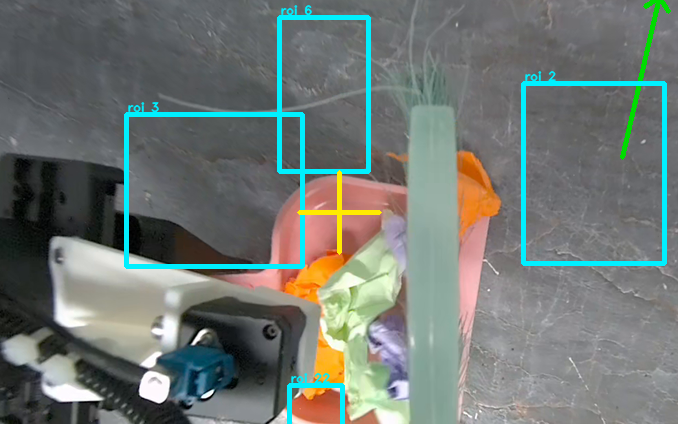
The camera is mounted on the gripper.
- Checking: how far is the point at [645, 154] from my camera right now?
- About 27.1 centimeters.
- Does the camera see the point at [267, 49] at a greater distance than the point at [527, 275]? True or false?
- True.
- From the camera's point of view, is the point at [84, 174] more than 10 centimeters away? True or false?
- True.
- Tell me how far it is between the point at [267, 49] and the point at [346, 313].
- roughly 16.5 centimeters
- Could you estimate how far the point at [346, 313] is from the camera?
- Approximately 25.7 centimeters.
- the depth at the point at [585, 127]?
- Somewhere near 28.0 centimeters.
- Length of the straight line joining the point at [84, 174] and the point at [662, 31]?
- I'd say 31.9 centimeters.
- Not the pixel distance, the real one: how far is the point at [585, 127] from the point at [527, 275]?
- About 9.6 centimeters.
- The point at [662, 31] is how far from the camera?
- I'd estimate 27.6 centimeters.
